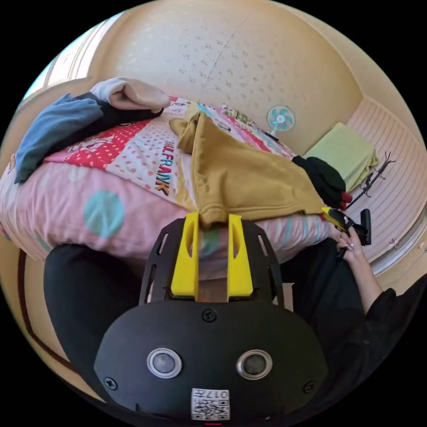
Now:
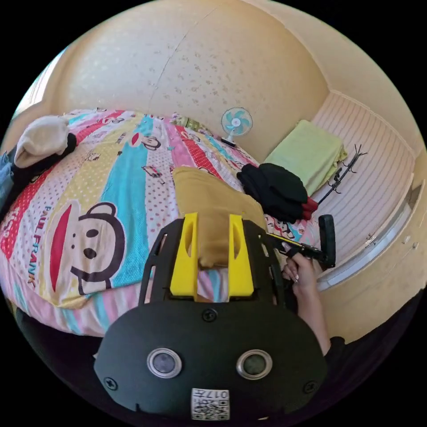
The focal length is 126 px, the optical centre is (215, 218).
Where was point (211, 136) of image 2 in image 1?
[258, 129]
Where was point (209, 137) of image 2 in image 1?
[256, 130]
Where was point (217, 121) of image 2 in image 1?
[262, 116]
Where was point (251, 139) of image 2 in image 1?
[292, 136]
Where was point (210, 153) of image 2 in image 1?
[265, 142]
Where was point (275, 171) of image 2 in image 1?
[321, 163]
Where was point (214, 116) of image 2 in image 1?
[260, 111]
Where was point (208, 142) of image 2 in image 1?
[258, 134]
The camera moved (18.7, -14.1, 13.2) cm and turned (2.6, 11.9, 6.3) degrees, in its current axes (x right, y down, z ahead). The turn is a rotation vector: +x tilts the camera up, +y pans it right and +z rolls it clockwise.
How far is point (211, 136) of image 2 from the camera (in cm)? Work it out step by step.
Same point in image 1: (258, 129)
Lens distortion: too large to triangulate
Depth by eye: about 136.8 cm
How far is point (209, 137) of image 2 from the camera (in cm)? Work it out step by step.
Same point in image 1: (256, 130)
Lens distortion: too large to triangulate
Depth by eye: about 129.5 cm
